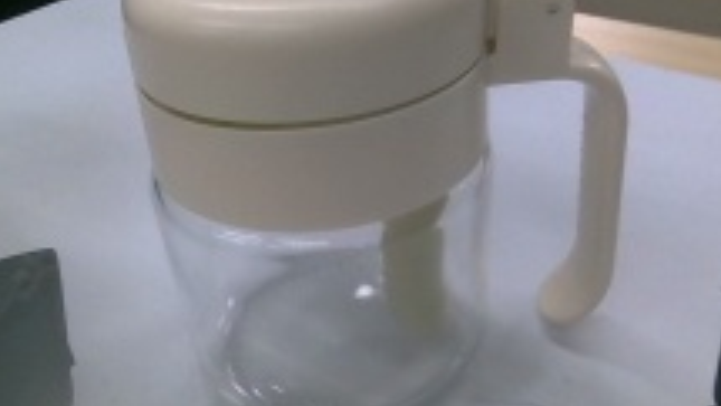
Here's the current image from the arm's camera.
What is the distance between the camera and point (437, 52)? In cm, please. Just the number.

13.9

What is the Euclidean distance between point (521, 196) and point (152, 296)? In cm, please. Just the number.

13.8

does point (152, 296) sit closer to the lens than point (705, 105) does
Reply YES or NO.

YES

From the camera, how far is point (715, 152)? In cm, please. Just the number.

29.0

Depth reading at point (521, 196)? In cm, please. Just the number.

27.5

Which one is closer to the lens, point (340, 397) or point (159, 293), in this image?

point (340, 397)

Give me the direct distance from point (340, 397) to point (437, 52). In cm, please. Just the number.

9.0

